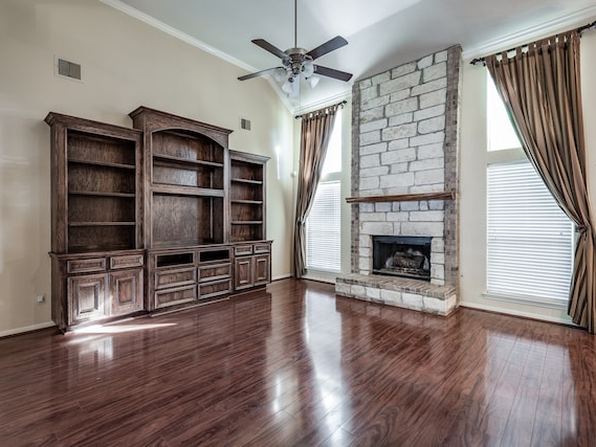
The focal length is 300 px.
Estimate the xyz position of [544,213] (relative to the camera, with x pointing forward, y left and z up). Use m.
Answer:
(4.05, -3.19, 0.14)

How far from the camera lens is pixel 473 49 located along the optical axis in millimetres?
4568

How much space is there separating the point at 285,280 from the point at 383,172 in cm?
304

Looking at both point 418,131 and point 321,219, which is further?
point 321,219

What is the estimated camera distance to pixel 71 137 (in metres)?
3.84

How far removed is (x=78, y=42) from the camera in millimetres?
3843

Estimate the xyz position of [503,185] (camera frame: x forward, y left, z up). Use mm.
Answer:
(4344, -2868, 531)

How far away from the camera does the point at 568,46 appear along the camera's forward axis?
3.80 meters

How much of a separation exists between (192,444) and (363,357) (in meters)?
1.71

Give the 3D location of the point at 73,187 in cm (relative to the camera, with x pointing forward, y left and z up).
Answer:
(386, 294, 47)

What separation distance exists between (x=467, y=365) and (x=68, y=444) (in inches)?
121

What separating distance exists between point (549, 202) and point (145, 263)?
212 inches

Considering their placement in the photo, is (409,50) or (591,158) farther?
(409,50)

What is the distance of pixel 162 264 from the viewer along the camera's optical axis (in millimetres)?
4537

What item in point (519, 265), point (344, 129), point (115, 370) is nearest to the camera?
point (115, 370)

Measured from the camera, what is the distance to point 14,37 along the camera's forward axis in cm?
339

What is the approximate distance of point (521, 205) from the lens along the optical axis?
166 inches

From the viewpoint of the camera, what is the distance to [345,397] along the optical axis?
2.27m

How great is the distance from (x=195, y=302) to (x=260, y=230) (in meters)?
1.93

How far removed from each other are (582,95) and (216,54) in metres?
5.36

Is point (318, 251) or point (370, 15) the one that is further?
point (318, 251)

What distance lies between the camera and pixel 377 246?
5565mm

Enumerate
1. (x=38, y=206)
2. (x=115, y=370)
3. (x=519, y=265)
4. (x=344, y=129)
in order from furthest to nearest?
(x=344, y=129), (x=519, y=265), (x=38, y=206), (x=115, y=370)
